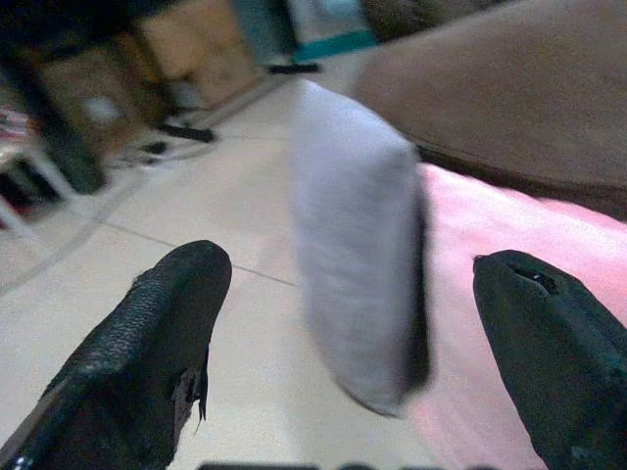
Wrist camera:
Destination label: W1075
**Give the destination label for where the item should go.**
W1075

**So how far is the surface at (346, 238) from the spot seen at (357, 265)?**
33 millimeters.

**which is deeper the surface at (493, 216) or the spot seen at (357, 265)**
The spot seen at (357, 265).

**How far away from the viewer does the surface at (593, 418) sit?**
63 millimeters.

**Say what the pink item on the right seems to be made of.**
Fabric

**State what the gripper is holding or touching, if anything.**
The gripper doesn't appear to be holding anything; its jaws are open, with a blurry grey object in view between them.

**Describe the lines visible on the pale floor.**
Thin, dark straight lines run across the pale floor, like seams between tiles.

